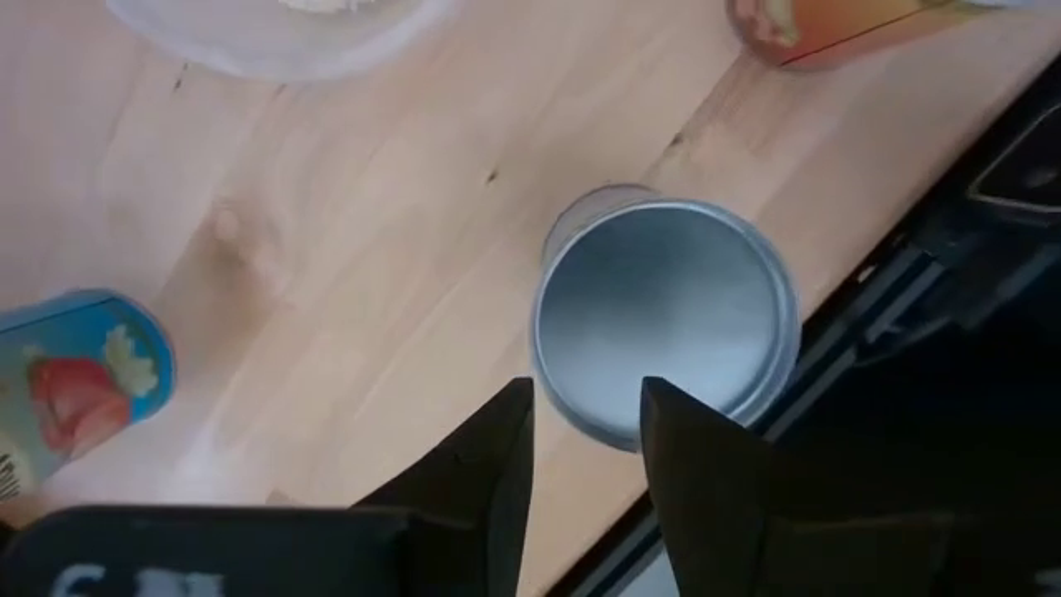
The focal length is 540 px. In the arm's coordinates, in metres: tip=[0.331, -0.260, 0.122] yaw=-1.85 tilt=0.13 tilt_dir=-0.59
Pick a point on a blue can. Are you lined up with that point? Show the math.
Blue can: pixel (87, 354)
Going straight down, the gripper lands at: (570, 351)
Gap right in the image ≈ -0.184 m
Gap up in the image ≈ -0.023 m
Image right, in the arm's axes = (cos(yaw), sin(yaw)) = (cos(-1.85), sin(-1.85)) = (-0.276, -0.961)
Image up, in the arm's axes = (-sin(yaw), cos(yaw)) = (0.961, -0.276)
Move = gap right × image right + gap up × image up = -0.184 × (-0.276, -0.961) + (-0.023) × (0.961, -0.276) = (0.029, 0.183) m
Target = tip + move = (0.331, -0.260) + (0.029, 0.183) = (0.360, -0.077) m
Length of the move = √(0.029² + 0.183²) = 0.185 m
Lined up (within 0.02 m)? 0.185 ≥ 0.02, so no
